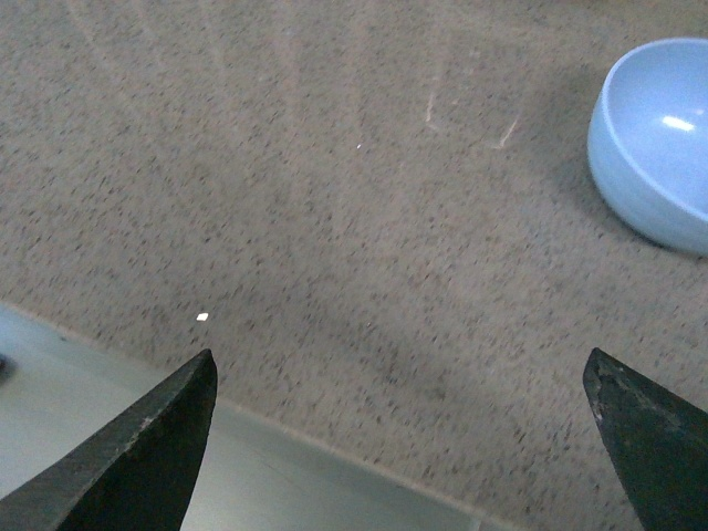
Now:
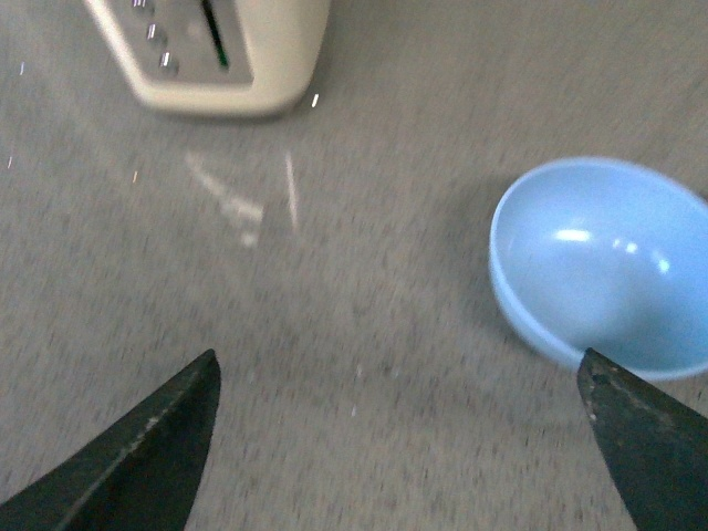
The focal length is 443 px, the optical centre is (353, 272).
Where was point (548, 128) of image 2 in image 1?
out of view
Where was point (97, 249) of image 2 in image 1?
[403, 57]
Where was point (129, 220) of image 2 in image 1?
[432, 41]
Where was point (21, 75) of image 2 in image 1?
out of view
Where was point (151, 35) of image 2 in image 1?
out of view
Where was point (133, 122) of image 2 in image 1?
out of view
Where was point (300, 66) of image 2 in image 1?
out of view
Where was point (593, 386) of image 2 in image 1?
on the gripper
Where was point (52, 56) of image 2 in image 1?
out of view
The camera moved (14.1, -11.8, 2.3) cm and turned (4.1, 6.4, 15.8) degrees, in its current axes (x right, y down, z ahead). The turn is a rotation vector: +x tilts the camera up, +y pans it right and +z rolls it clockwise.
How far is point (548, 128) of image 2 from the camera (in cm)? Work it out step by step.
Same point in image 1: out of view, so can't triangulate
Estimated depth ≈ 37.5 cm
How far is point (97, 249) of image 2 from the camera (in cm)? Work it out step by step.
Same point in image 1: (403, 57)
Lens distortion: small
With the camera's turn undone = (403, 57) rotated by (-4.1, -6.4, -15.8) degrees = (299, 96)
Parallax in x = 299 - 97 = 202 px
Pixels from centre = 299 - 353 = -54 px
Depth = (focal length * move right - pixels from centre * move ahead) / parallax = (443 * 14.1 - (-54) * 2.3) / 202 = (6246.3 - (-124.2)) / 202 = 6370.5 / 202 = 31.5 cm
